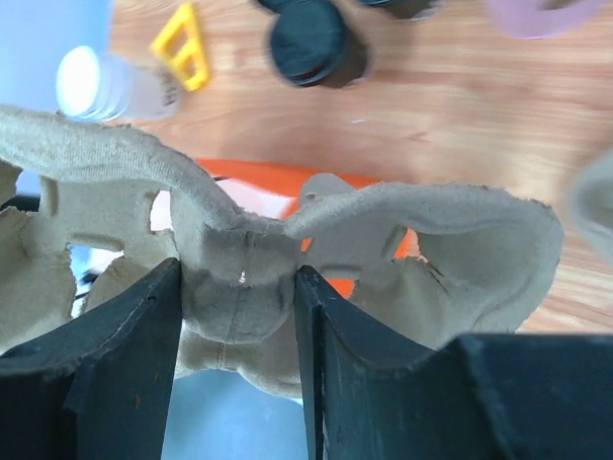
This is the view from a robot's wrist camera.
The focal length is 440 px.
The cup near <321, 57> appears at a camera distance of 418 mm.
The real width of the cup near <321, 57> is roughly 78 mm.
